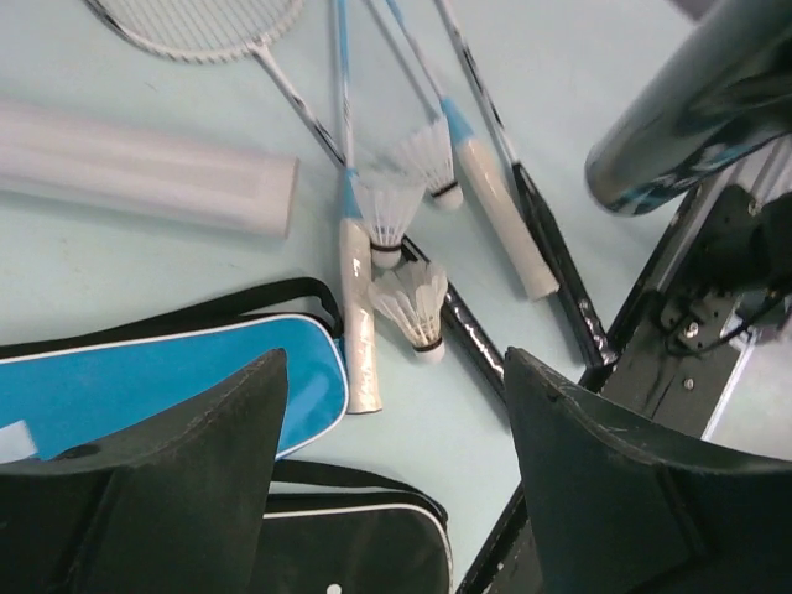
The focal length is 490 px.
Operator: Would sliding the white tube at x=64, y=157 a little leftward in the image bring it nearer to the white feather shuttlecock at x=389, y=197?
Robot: no
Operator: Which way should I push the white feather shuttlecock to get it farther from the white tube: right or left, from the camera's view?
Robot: right
